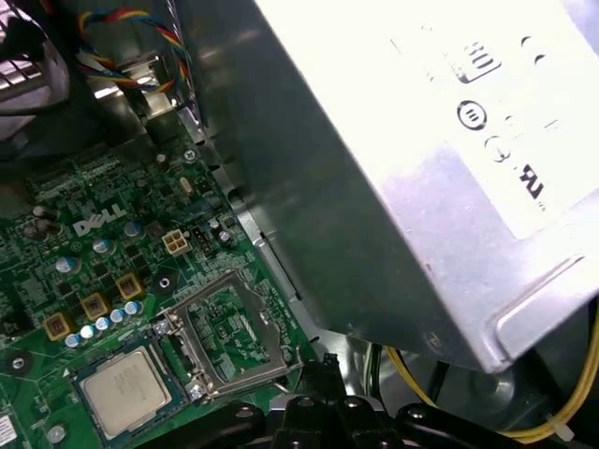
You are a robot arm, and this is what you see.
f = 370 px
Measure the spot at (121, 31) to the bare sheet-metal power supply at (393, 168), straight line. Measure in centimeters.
14 cm.
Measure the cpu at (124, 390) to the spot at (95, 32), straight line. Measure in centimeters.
16 cm.
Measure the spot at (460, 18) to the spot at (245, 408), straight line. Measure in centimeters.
11 cm.
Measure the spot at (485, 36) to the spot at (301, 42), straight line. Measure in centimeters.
4 cm.
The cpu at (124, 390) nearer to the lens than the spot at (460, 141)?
Nope.
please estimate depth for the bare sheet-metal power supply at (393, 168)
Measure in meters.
0.07 m.
